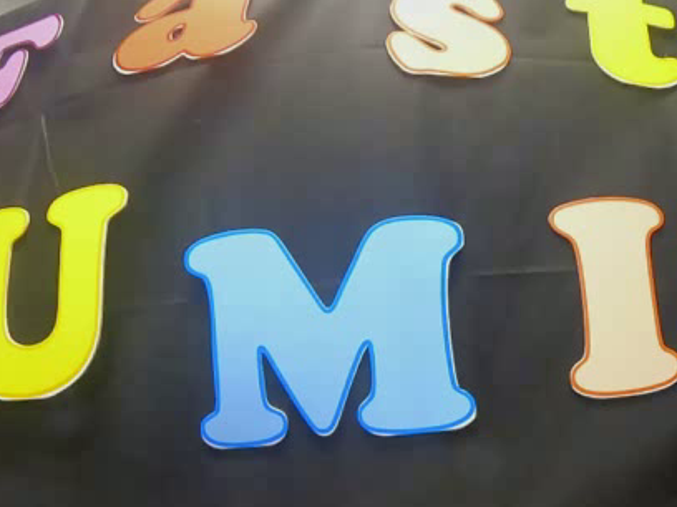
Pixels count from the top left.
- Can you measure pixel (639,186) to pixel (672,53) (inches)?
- About 11.4 in.
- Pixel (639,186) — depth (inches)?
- About 24.2 in.
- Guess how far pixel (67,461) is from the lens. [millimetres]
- About 618 mm.
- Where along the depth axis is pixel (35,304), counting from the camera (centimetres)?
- About 66.2 cm.
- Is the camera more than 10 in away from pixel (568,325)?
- Yes.
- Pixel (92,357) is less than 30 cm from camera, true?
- No.
